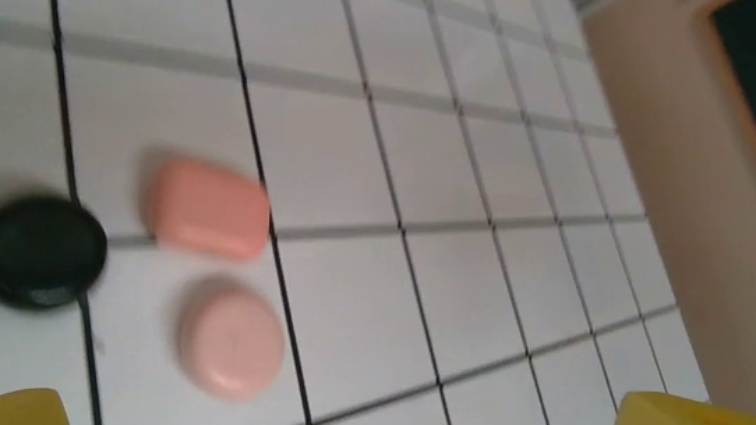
- Where along the depth axis is the pale pink charging case at (x=232, y=337), counting from the camera (millimetres)?
- Around 254 mm.
- Is the pale pink charging case at (x=232, y=337) small enough across to fit a 30 mm opening? Reply YES or NO.
- NO.
